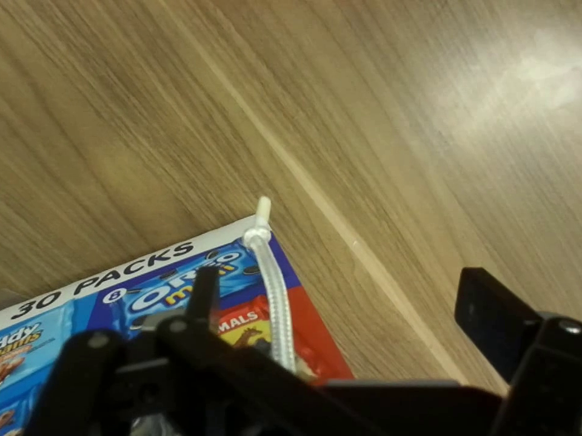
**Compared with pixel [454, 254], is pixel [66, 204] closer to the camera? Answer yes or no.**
Yes

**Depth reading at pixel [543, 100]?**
33.3 centimetres

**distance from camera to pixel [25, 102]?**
26.9 centimetres

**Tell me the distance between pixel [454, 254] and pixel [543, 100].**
12.9 centimetres

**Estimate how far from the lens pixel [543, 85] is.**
32.9 centimetres

